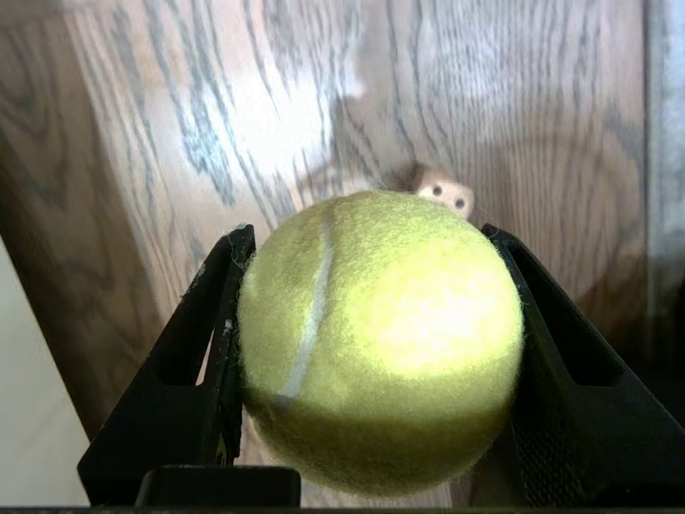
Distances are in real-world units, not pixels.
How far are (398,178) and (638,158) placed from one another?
21.2cm

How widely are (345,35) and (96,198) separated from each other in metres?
0.259

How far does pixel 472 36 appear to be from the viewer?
1.245 feet

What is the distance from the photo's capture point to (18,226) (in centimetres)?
42.1

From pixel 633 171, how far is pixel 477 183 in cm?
14.0

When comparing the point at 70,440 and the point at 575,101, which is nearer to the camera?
the point at 70,440

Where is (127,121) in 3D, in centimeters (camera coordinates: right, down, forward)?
(-18.2, -11.5, 39.0)

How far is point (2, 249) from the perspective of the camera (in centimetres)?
30.6

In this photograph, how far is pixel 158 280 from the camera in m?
0.443

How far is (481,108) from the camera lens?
1.309 feet

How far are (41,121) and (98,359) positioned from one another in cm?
23.8

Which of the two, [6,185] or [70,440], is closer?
[70,440]

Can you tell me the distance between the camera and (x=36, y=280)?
44.0 centimetres

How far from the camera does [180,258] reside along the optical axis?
43.6 cm

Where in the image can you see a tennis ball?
(379, 339)

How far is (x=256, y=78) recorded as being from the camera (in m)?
0.383

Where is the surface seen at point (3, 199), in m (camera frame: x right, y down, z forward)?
(-0.308, -0.052, 0.412)
